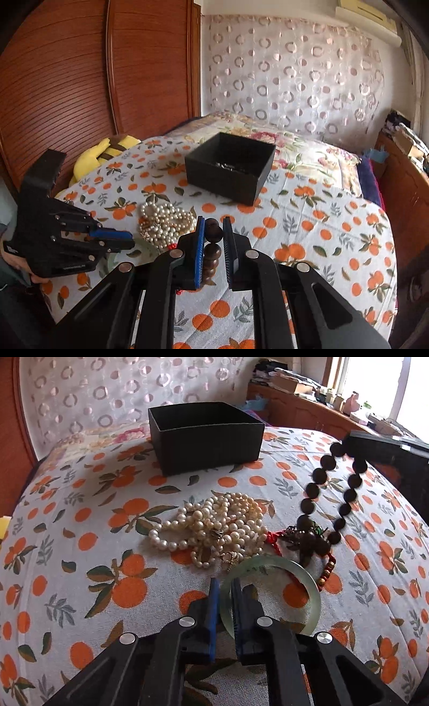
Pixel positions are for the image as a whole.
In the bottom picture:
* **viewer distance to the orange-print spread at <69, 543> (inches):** 5.8
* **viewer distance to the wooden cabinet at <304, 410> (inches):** 50.1
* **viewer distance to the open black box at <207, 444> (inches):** 7.8
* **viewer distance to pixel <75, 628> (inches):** 3.9
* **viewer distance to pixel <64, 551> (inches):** 5.5
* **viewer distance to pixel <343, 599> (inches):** 4.9
